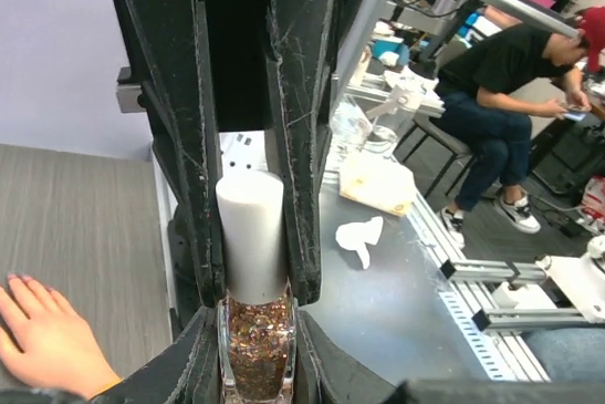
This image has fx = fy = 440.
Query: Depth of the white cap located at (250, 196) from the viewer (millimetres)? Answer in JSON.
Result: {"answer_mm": 95}
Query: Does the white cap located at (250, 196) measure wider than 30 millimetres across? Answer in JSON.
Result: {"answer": false}
